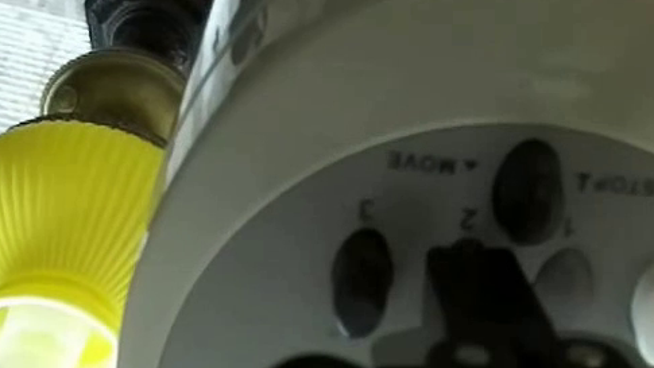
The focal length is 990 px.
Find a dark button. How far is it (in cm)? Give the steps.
Position in the image: (366, 259)
Edges: (362, 229), (362, 337)
Size in the image = 337 - 229 = 108 px
Actual size ≈ 1.9 cm
Distance = focal length * actual size / size in the image = 990 * 1.9 / 108 = 17.4 cm
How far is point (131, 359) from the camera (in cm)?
18.6
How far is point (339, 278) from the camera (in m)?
0.174
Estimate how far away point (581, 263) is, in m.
0.173
